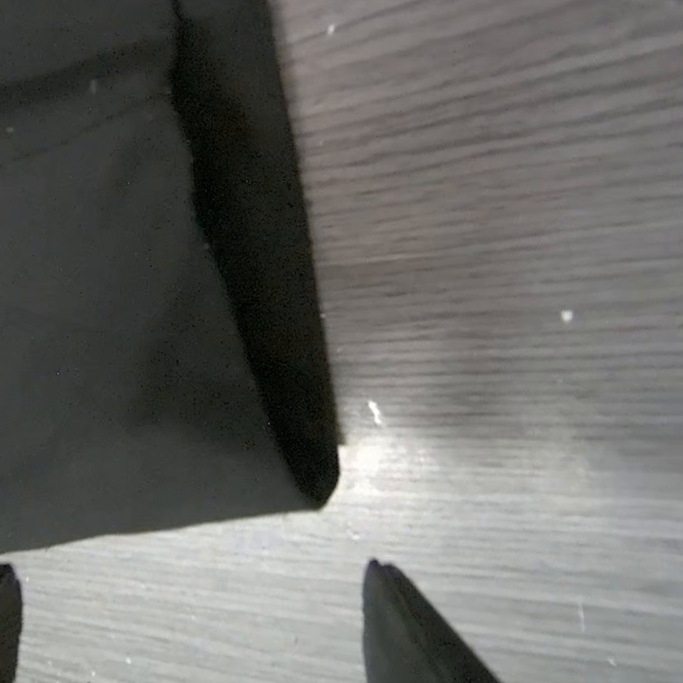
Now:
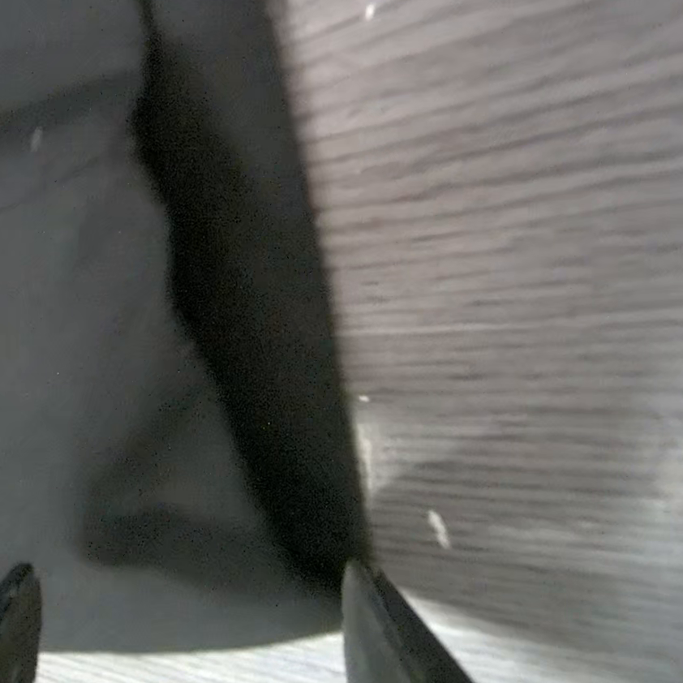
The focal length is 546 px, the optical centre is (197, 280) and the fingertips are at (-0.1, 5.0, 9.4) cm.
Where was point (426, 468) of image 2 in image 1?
[367, 366]
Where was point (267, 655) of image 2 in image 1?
[242, 536]
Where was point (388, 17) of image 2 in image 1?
[343, 34]
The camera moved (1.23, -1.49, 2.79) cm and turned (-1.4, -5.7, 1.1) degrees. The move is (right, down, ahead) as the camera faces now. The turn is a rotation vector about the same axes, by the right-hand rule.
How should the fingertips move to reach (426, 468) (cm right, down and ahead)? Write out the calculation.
Same point in image 1: (367, 366)
Lens distortion: small
Corrected for the turn = (367, 366) rotated by (1.4, 5.7, -1.1) degrees = (430, 351)
Parallax in y = 351 - 468 = -117 px
Pixels from centre = 351 - 280 = 71 px
Depth = (focal length * move down - pixels from centre * move ahead) / parallax = (546 * (-1.49) - 71 * 2.79) / (-117) = (-813.54 - 198.09) / (-117) = -1011.63 / (-117) = 8.6 cm
Right of the camera: about 3.6 cm
Down from the camera: about 2.8 cm
From the fingertips = (right, down, depth) - fingertips = (3.6, 2.8, 8.6) - (-0.1, 5.0, 9.4) = (3.7, -2.2, -0.8) cm
Between the fingers? no
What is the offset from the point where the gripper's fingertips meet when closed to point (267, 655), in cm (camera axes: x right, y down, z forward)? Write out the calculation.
Same point in image 1: (242, 536)
Lens distortion: small
Corrected for the turn = (242, 536) rotated by (1.4, 5.7, -1.1) degrees = (301, 522)
Parallax in y = 522 - 655 = -133 px
Pixels from centre = 522 - 280 = 242 px
Depth = (focal length * move down - pixels from centre * move ahead) / parallax = (546 * (-1.49) - 242 * 2.79) / (-133) = (-813.54 - 675.18) / (-133) = -1488.72 / (-133) = 11.2 cm
Right of the camera: about 1.5 cm
Down from the camera: about 7.2 cm
From the fingertips = (right, down, depth) - fingertips = (1.5, 7.2, 11.2) - (-0.1, 5.0, 9.4) = (1.6, 2.2, 1.8) cm
Between the fingers? no
